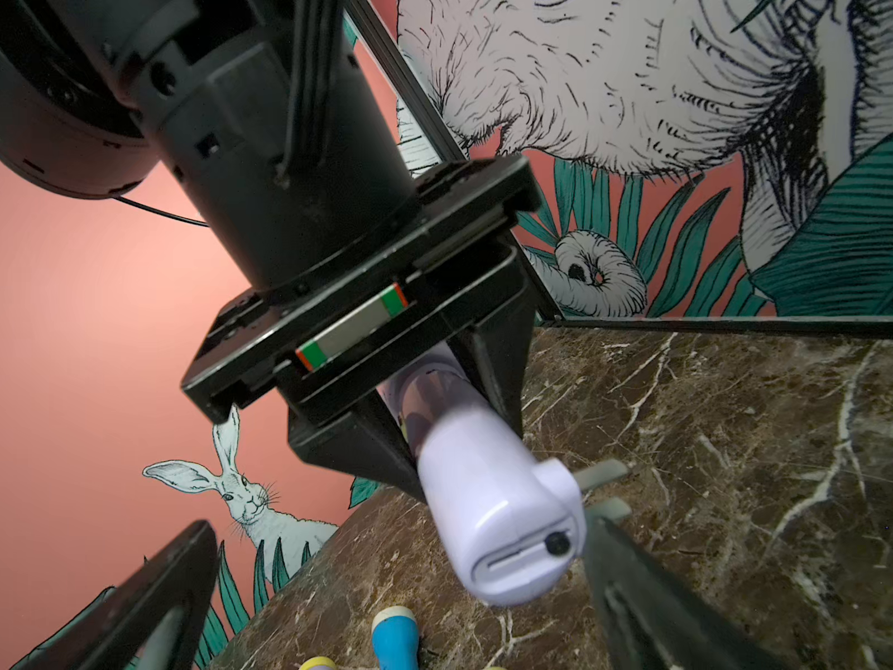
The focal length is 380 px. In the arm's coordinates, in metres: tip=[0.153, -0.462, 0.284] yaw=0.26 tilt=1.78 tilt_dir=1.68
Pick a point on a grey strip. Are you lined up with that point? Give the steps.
Grey strip: at (351, 329)
Spot straight below the gripper: (397, 537)
Gap right in the picture ≈ 0.020 m, after correcting for the viewing angle (in raw pixels, the point is left of the landing spot)
Gap up in the picture ≈ 0.007 m
Picture right, in the arm's axes = (cos(yaw), sin(yaw)) = (cos(0.26), sin(0.26)) = (0.966, 0.257)
Picture up, in the arm's axes = (-sin(yaw), cos(yaw)) = (-0.257, 0.966)
Move = gap right · picture right + gap up · picture up = 0.020 · (0.966, 0.257) + 0.007 · (-0.257, 0.966) = (0.018, 0.012) m
Goal = tip + move = (0.153, -0.462) + (0.018, 0.012) = (0.171, -0.450) m
Length of the move = √(0.018² + 0.012²) = 0.022 m
Lined up (within 0.02 m)? 0.022 ≥ 0.02, so no
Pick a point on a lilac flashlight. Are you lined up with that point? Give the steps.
Lilac flashlight: at (484, 499)
Spot straight below the gripper: (397, 537)
Gap right in the picture ≈ 0.023 m
Gap up in the picture ≈ 0.001 m
Picture right, in the arm's axes = (cos(yaw), sin(yaw)) = (cos(0.26), sin(0.26)) = (0.966, 0.257)
Picture up, in the arm's axes = (-sin(yaw), cos(yaw)) = (-0.257, 0.966)
Move = gap right · picture right + gap up · picture up = 0.023 · (0.966, 0.257) + 0.001 · (-0.257, 0.966) = (0.022, 0.007) m
Goal = tip + move = (0.153, -0.462) + (0.022, 0.007) = (0.175, -0.455) m
Length of the move = √(0.022² + 0.007²) = 0.023 m
Lined up (within 0.02 m)? 0.023 ≥ 0.02, so no
